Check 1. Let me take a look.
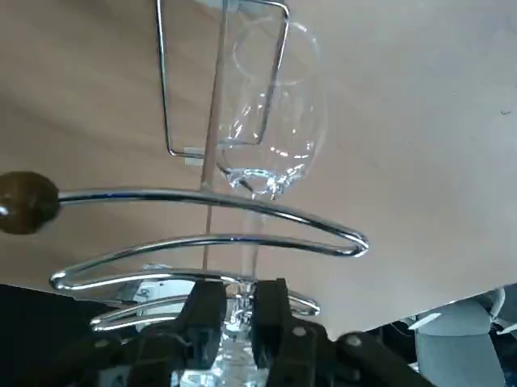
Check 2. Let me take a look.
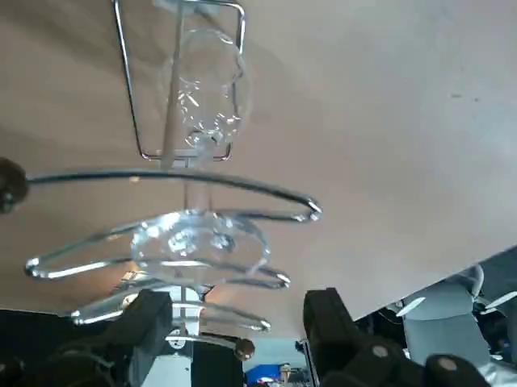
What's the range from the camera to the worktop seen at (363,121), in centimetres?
42.1 centimetres
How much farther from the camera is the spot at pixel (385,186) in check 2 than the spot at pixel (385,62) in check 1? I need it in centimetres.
20.7 centimetres
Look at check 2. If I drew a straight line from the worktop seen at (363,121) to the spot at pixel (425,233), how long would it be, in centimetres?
37.9 centimetres
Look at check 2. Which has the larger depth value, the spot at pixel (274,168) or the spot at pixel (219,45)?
the spot at pixel (274,168)
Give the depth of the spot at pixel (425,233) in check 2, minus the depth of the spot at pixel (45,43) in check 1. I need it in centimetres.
37.5 centimetres
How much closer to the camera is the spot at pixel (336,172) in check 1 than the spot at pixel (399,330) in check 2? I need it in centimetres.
150.1 centimetres
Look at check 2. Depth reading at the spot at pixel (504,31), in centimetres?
35.0 centimetres
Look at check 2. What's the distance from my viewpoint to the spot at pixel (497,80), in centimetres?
39.9 centimetres
